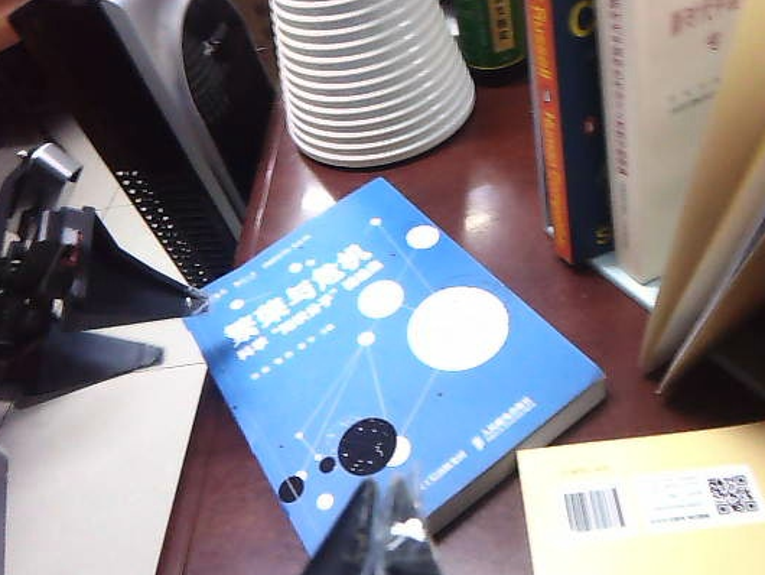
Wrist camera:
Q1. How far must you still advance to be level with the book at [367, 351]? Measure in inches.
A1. 9.3

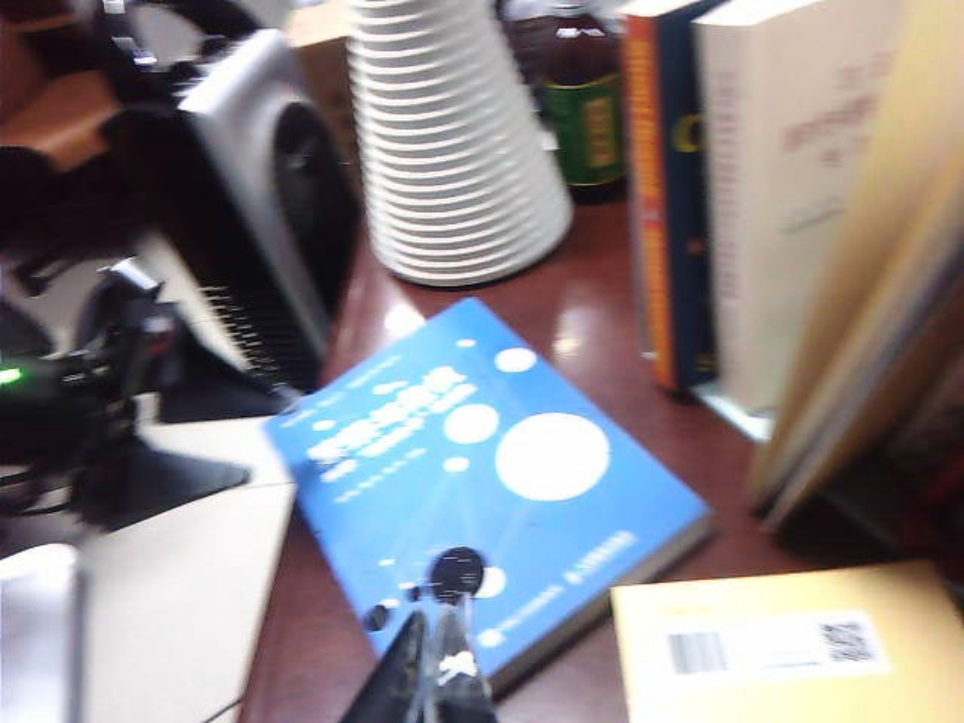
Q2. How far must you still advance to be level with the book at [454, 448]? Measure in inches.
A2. 10.2

